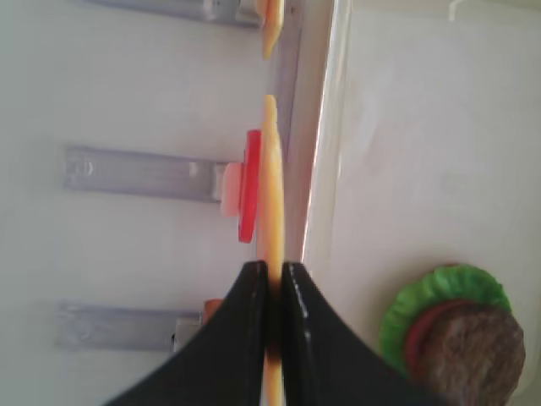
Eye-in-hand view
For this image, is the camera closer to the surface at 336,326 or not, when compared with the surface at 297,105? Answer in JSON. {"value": true}
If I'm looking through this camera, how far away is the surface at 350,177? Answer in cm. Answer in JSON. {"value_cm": 34.6}
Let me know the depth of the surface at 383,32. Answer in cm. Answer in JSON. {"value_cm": 33.6}
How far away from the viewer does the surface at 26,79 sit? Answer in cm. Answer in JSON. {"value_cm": 30.9}
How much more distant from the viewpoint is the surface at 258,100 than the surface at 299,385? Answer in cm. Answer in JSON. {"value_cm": 26.1}
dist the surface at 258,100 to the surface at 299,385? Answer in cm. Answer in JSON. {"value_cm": 28.0}
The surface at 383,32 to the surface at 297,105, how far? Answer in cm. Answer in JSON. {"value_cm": 9.1}
